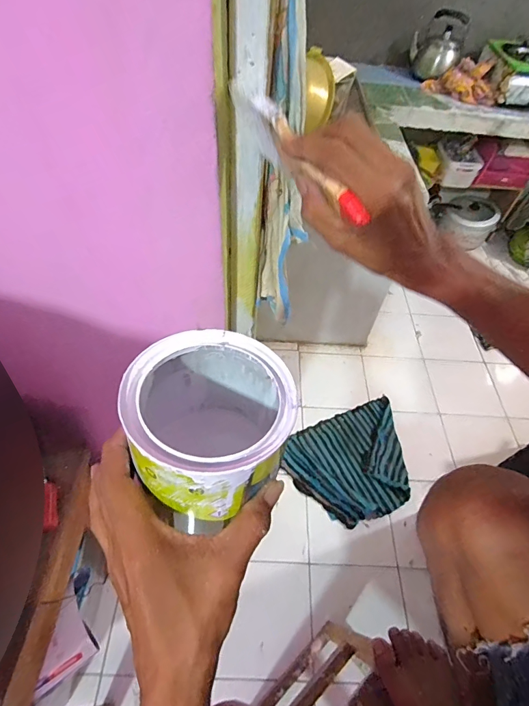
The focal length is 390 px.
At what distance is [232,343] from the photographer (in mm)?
270

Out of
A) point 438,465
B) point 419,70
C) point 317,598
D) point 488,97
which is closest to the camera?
point 317,598

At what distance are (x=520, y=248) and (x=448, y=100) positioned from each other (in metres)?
0.962

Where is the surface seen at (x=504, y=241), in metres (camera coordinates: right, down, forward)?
(1.405, -0.649, 2.274)

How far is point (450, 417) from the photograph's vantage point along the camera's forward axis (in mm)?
1679

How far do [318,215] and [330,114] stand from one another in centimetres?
117.6

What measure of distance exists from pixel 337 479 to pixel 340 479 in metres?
0.010

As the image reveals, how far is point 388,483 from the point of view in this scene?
4.717 feet

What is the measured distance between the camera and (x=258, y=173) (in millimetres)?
402

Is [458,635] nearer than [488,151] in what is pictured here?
Yes

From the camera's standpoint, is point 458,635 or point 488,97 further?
point 488,97

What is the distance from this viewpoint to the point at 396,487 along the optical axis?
4.699ft

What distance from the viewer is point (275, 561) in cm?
128.1

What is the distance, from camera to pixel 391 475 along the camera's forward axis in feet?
4.784

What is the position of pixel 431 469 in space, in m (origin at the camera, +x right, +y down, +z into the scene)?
(0.648, 0.452, 1.508)

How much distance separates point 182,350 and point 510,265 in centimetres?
258.0

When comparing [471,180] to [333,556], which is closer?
[333,556]

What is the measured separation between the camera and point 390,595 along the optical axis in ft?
4.025

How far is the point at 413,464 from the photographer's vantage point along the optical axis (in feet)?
4.974

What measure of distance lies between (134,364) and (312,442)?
1347 millimetres

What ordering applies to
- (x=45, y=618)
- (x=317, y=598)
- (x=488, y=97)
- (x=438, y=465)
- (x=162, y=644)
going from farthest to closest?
(x=488, y=97) → (x=438, y=465) → (x=317, y=598) → (x=45, y=618) → (x=162, y=644)

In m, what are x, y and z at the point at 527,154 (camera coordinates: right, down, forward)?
(1.356, -1.018, 2.001)

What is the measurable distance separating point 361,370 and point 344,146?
1.558 m
